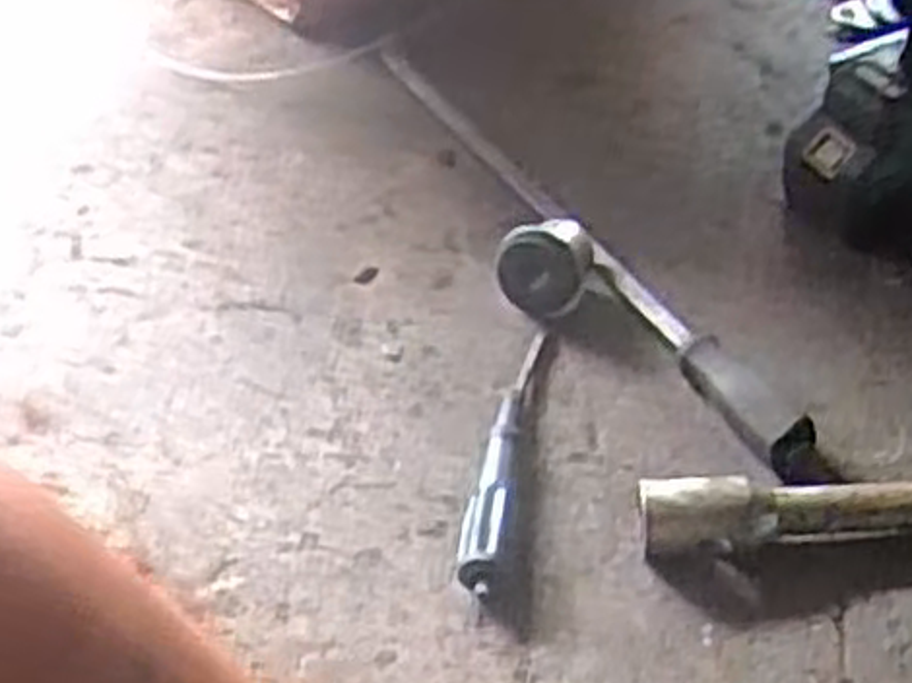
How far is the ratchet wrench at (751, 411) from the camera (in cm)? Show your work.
Edge pixels: (510, 229), (813, 486)
True span across the line of sight ≈ 22.8 cm
Span in the image = √((813 - 510)² + (486 - 229)²) = 397 px
Focal length ≈ 1410 px
Distance from the camera = focal length · true span / span in the image = 1410 · 22.8 / 397 = 81.0 cm
